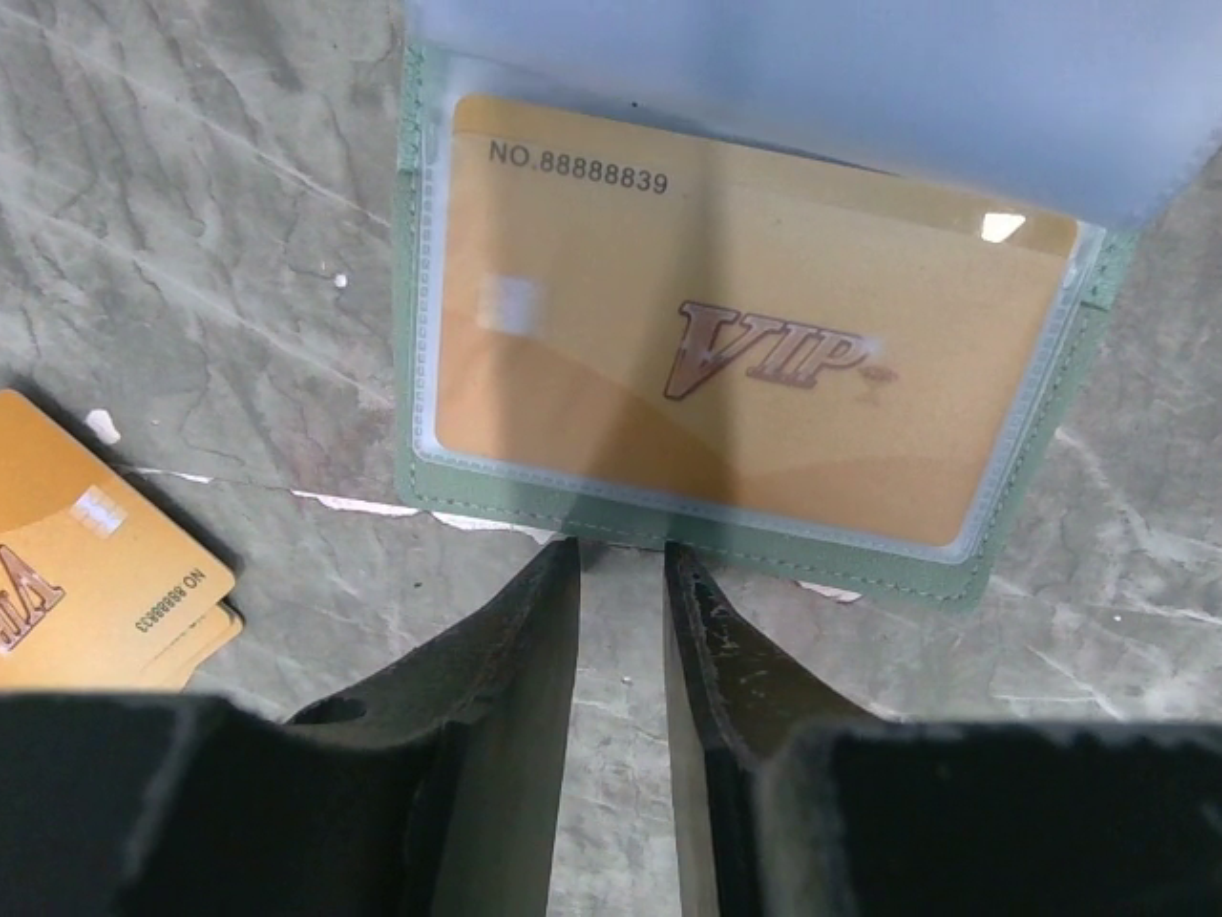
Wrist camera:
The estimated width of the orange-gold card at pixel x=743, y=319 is 5.4 cm.
